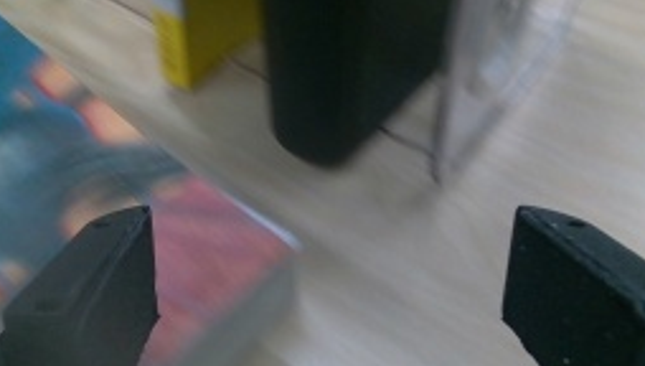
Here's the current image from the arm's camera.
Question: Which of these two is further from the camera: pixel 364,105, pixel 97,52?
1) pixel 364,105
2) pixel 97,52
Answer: 2

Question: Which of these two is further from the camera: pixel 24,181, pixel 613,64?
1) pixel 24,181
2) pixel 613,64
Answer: 2

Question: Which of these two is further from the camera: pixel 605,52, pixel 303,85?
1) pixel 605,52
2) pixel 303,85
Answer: 1

